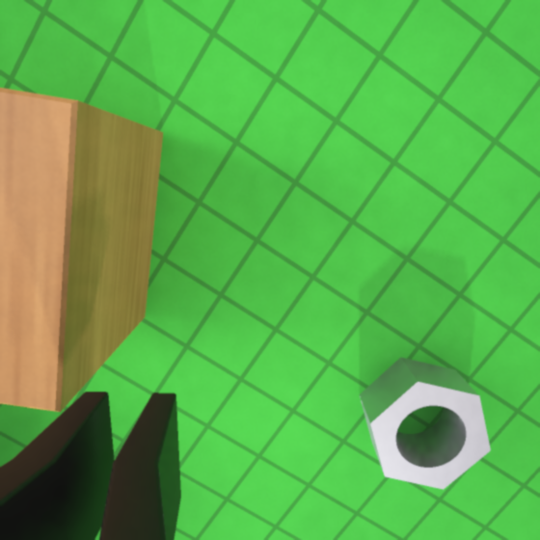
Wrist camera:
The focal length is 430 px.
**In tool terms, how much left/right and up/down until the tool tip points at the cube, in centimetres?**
0.9cm left and 3.9cm up, roughly.

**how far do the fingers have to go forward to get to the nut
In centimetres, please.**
5.1cm more.

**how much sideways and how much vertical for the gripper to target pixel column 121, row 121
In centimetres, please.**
Shift it 0.6cm left and 6.1cm up.

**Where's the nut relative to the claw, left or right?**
Right, no doubt.

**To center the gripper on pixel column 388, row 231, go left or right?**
Pixel column 388, row 231? right.

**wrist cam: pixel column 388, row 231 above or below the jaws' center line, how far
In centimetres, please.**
Approximately 3.2cm up.

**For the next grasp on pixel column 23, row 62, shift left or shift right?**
Left, judging by the image.

